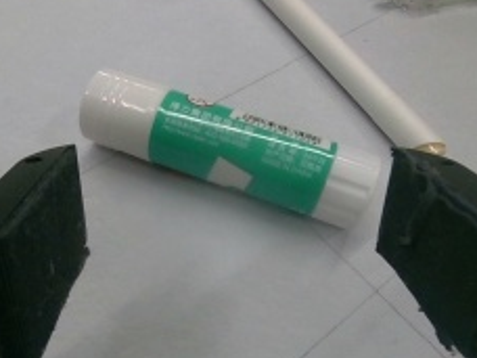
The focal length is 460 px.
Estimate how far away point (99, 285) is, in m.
0.137
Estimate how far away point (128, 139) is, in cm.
14.9
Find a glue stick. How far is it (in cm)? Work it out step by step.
Position in the image: (243, 151)
Opposite edges: (82, 99), (368, 194)
Size in pixels = √((368 − 82)² + (194 − 99)²) = 301 px
Physical size ≈ 9.5 cm
Distance from the camera = focal length × physical size / size in pixels = 460 × 9.5 / 301 = 14.5 cm
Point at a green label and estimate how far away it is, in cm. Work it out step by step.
Position in the image: (216, 143)
Opposite edges: (155, 122), (326, 180)
Size in pixels = √((326 − 155)² + (180 − 122)²) = 181 px
Physical size ≈ 5.6 cm
Distance from the camera = focal length × physical size / size in pixels = 460 × 5.6 / 181 = 14.2 cm
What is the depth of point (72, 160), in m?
0.102
